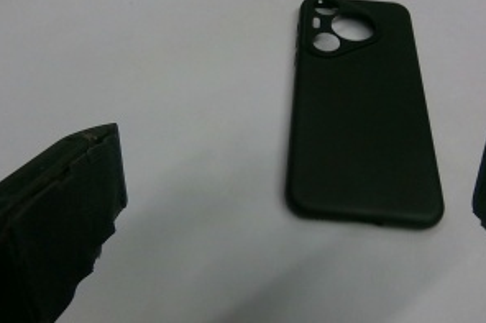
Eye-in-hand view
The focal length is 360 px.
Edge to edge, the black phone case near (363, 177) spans 0.077 metres.
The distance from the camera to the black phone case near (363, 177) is 0.178 metres.
